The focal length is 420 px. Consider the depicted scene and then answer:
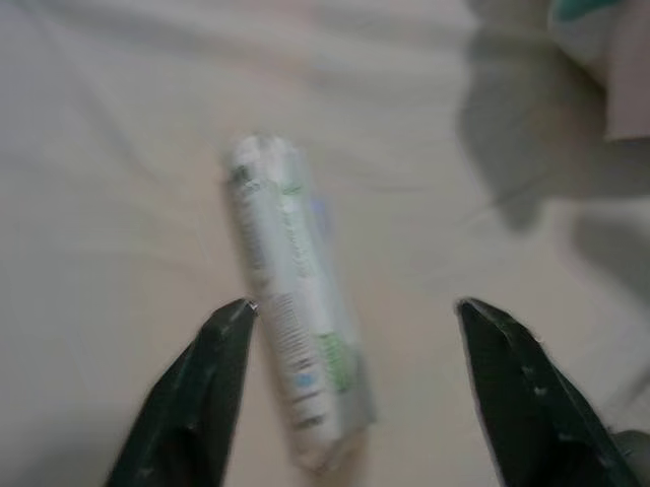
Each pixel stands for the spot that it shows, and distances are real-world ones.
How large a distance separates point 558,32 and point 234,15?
0.175m

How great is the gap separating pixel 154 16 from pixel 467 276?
0.226 meters

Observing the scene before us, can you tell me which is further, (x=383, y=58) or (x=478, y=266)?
(x=383, y=58)

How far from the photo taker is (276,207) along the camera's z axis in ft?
0.596

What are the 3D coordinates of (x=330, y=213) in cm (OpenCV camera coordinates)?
(0.1, -1.5, 19.2)

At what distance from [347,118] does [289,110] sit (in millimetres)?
30

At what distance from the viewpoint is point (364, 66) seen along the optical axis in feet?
0.753

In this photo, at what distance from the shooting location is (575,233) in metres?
0.195

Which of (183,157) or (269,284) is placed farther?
(183,157)

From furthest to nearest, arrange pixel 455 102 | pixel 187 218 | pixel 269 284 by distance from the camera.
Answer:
1. pixel 455 102
2. pixel 187 218
3. pixel 269 284

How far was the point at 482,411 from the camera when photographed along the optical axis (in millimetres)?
94

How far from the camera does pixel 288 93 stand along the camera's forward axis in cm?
22.0

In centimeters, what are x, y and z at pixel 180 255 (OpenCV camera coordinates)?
(-6.5, 0.4, 18.3)

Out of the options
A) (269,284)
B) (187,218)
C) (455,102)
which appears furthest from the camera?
(455,102)

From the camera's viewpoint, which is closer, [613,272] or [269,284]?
[269,284]

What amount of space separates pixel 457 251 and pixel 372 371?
0.214ft

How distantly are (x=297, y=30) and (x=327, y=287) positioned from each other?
15.6cm

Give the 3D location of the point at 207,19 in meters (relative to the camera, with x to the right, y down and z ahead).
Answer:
(-0.071, -0.132, 0.240)

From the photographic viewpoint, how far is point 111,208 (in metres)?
0.191

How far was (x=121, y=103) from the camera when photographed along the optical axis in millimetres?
215

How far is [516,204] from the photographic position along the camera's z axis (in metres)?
0.198

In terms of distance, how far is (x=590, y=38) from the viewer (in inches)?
7.42

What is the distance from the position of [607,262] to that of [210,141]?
19.7 centimetres
